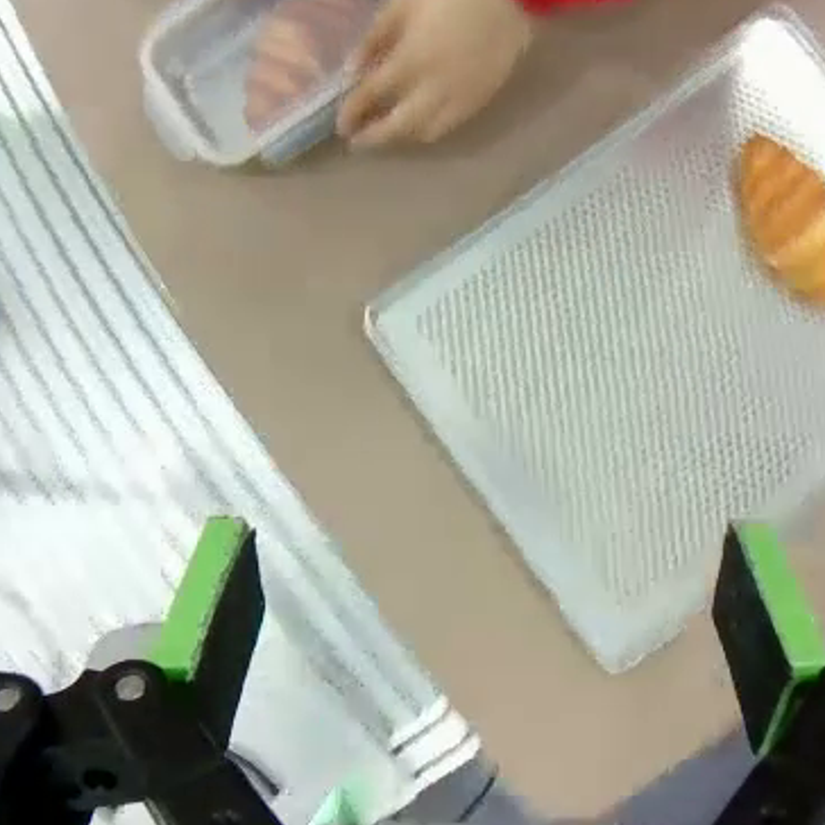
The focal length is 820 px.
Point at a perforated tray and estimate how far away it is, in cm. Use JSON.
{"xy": [631, 395], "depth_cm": 57.2}
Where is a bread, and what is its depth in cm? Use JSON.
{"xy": [801, 230], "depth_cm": 54.6}
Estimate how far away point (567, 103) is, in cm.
60.3
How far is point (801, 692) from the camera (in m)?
0.10
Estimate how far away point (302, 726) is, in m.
0.65
